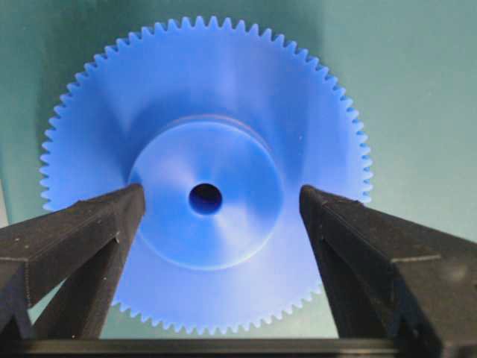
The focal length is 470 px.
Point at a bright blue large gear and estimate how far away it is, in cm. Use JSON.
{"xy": [205, 179], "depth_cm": 15.9}
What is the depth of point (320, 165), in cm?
16.9
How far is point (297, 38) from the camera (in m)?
0.17
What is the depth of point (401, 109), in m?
0.18
